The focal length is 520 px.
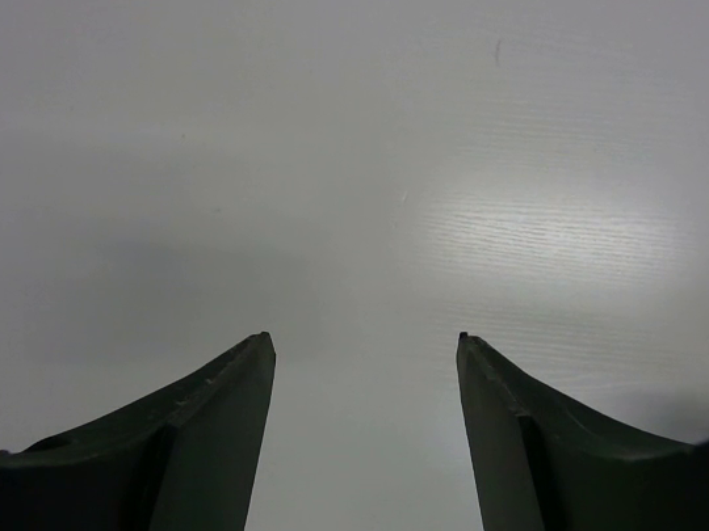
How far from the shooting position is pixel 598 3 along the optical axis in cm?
33.0

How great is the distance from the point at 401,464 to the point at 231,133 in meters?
0.257

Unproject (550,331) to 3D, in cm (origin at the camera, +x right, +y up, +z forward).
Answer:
(13.8, -4.6, 35.3)

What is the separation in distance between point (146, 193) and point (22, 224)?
0.273 ft

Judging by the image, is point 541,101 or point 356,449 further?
point 356,449

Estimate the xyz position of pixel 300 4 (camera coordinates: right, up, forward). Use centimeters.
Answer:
(-3.4, 16.6, 33.2)

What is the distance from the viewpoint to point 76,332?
13.96 inches

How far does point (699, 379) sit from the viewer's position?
1.170ft

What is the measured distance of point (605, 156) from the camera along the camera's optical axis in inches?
13.39

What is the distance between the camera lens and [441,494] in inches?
14.44

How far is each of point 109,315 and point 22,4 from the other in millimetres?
200

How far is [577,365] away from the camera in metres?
0.356

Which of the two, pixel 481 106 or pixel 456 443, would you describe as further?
pixel 456 443

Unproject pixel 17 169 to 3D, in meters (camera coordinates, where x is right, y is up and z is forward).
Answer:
(-0.216, 0.061, 0.344)

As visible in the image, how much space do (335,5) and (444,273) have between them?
0.187m

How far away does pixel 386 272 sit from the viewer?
0.349 meters

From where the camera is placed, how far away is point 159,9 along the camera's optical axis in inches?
13.11

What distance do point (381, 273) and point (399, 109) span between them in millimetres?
109

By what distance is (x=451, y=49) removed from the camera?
0.334 meters

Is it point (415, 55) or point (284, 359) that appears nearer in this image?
point (415, 55)

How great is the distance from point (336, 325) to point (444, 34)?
0.205 meters
